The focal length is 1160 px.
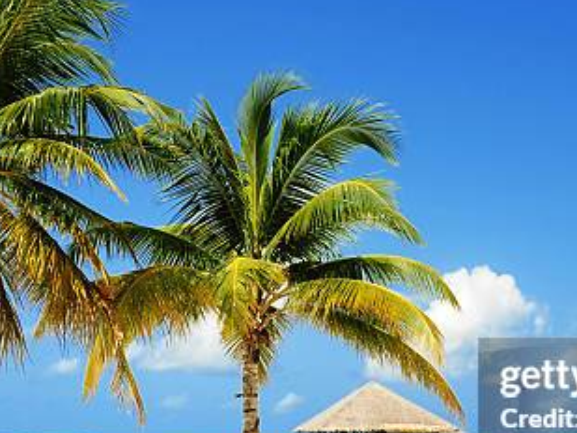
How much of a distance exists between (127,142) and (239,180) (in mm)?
1758

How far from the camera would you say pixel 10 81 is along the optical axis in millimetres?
11504

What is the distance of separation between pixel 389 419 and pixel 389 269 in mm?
32506

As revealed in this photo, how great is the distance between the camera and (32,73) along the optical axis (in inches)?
459

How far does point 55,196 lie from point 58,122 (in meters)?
0.72

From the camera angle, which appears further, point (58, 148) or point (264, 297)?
point (264, 297)

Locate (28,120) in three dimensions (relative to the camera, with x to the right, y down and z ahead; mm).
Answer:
(-2389, -883, 10962)

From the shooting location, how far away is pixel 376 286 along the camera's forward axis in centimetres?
1242

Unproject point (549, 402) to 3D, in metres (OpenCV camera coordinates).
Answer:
(11.65, 8.28, 50.71)

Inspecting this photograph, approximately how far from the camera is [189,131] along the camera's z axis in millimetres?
13284

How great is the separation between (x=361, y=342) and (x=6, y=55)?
5359mm

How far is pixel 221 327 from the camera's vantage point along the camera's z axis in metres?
12.2

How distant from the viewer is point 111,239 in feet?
40.9

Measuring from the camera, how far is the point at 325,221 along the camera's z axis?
1312 cm

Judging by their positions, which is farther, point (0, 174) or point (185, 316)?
point (185, 316)

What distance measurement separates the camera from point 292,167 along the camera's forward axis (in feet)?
44.7

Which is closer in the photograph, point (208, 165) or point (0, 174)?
point (0, 174)

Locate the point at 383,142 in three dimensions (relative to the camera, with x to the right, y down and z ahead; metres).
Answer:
(1.14, -0.88, 13.83)

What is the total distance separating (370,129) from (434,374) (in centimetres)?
300

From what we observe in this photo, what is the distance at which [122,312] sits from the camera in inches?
481

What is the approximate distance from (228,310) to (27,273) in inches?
83.2
